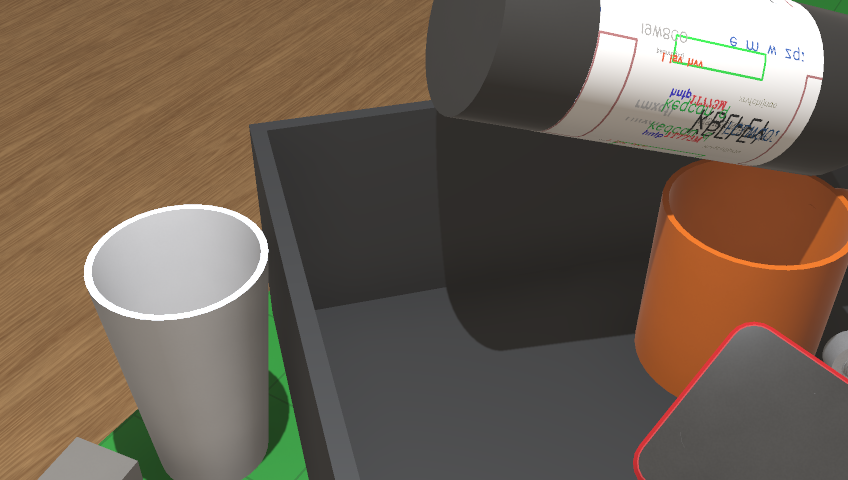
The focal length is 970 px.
Let me check the distance from the cup seen at (195, 353) to the mug seen at (726, 286).
[A] 22.8 cm
[B] 48.8 cm
A

Report the depth value at the cup seen at (195, 353).
[A] 37.5 cm
[B] 58.5 cm
A

how far away is the spot at pixel (827, 51) from the camera in this shot
[A] 41.1 cm
[B] 63.0 cm
[C] 96.5 cm
[D] 26.8 cm
A

does the spot at pixel (579, 454) exceed 20 cm in distance from the camera
[A] Yes
[B] No
A

Compare the depth of the spot at pixel (316, 45) and the spot at pixel (166, 217); which is closer to the camera?
[A] the spot at pixel (316, 45)
[B] the spot at pixel (166, 217)
B

If I drew a straight line from the spot at pixel (166, 217) to the spot at pixel (579, 454), how long would it be?
[A] 38.7 cm
[B] 21.5 cm
[C] 12.0 cm
B

How far into the scene is the mug seen at (726, 286), counting from the camera?
[A] 71.5 cm
[B] 42.7 cm
[C] 25.6 cm
B

